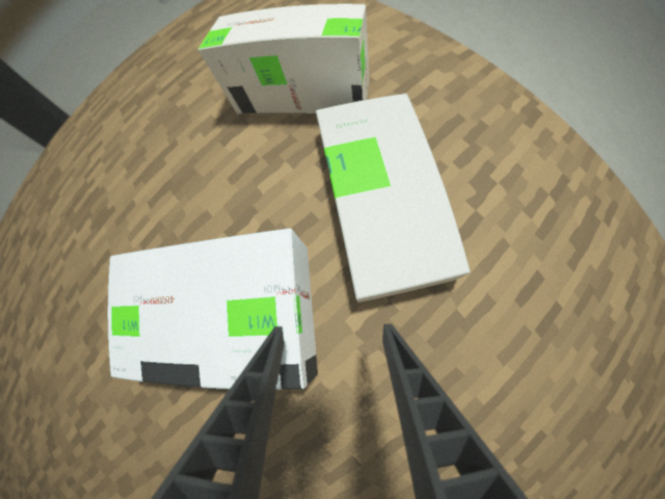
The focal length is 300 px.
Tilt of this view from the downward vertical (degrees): 15°
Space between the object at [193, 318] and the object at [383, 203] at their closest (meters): 0.024 m
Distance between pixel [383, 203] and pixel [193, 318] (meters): 0.117 m
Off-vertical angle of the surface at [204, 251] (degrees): 90°
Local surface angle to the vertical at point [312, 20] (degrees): 90°
